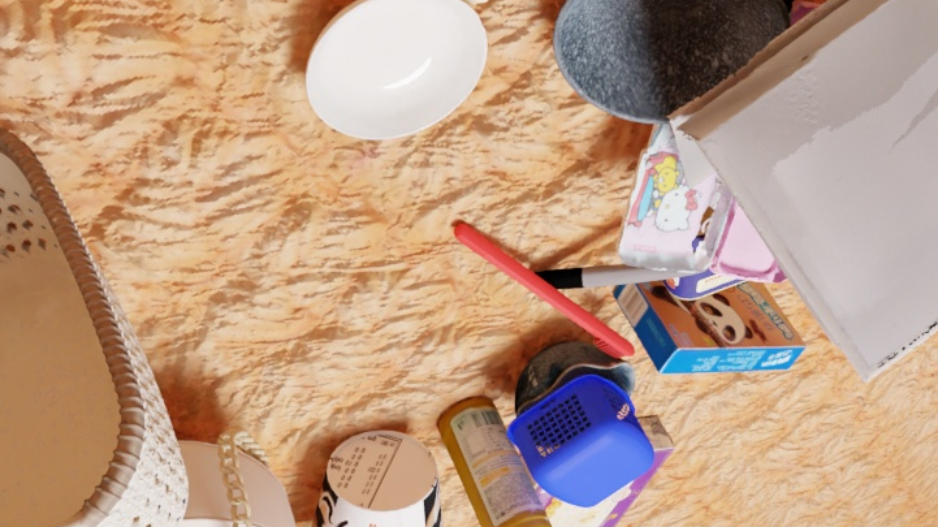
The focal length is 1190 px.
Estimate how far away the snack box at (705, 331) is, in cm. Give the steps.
Opposite edges: (614, 291), (803, 350)
Physical size parallel to the image plane ≈ 16.4 cm
Size in the image = √((803 - 614)² + (350 - 291)²) = 198 px
Distance from the camera = focal length × physical size / size in the image = 1190 × 16.4 / 198 = 98.6 cm
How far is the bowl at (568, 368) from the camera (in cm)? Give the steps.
Opposite edges: (515, 387), (634, 369)
Physical size parallel to the image plane ≈ 10.0 cm
Size in the image = √((634 - 515)² + (387 - 369)²) = 120 px
Distance from the camera = focal length × physical size / size in the image = 1190 × 10.0 / 120 = 99.2 cm
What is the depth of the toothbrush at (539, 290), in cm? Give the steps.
Opposite edges: (452, 223), (629, 356)
Physical size parallel to the image plane ≈ 16.5 cm
Size in the image = √((629 - 452)² + (356 - 223)²) = 221 px
Distance from the camera = focal length × physical size / size in the image = 1190 × 16.5 / 221 = 88.8 cm
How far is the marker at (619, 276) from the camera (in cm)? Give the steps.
Opposite edges: (544, 280), (703, 270)
Physical size parallel to the image plane ≈ 11.8 cm
Size in the image = √((703 - 544)² + (280 - 270)²) = 159 px
Distance from the camera = focal length × physical size / size in the image = 1190 × 11.8 / 159 = 88.3 cm
